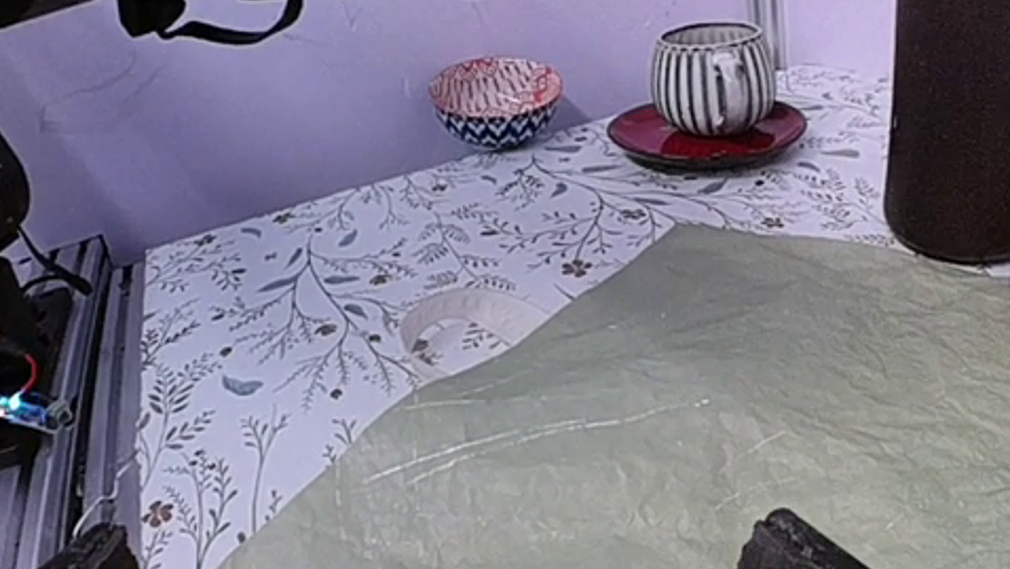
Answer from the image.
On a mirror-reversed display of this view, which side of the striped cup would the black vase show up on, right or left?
Left
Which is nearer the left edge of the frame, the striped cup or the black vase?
The striped cup
